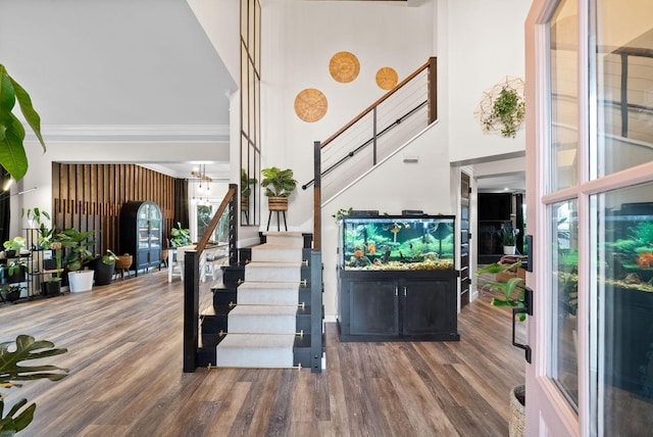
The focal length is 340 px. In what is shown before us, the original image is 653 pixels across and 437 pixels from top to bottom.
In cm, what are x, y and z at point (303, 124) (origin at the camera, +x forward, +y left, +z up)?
(604, 41, 168)

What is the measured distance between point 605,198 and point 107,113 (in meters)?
6.97

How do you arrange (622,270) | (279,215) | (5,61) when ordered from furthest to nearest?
(279,215)
(5,61)
(622,270)

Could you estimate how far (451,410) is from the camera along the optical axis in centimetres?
247

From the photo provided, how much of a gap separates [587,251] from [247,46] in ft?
16.9

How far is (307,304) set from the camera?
3.70m

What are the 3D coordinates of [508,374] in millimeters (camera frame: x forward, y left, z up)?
(3080, -1653, -1413)

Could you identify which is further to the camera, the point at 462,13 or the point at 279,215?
the point at 279,215

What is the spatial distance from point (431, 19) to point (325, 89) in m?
2.33

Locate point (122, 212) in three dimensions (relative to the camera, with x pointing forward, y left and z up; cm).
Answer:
(873, 524, 14)

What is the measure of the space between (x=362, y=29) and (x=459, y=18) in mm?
2061

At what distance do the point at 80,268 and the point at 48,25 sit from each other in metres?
5.22

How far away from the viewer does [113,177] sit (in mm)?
8625

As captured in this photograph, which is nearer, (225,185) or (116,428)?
(116,428)

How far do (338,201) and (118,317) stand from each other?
143 inches

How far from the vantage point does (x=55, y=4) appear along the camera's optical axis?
2945mm

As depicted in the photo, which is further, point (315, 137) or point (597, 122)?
point (315, 137)

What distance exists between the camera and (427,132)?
469cm

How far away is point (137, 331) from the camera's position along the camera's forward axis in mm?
4336

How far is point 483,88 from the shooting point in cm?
432

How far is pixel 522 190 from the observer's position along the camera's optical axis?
11.3 meters

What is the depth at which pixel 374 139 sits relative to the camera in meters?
4.91

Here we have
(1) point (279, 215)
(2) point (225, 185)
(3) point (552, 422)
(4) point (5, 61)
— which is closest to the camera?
(3) point (552, 422)
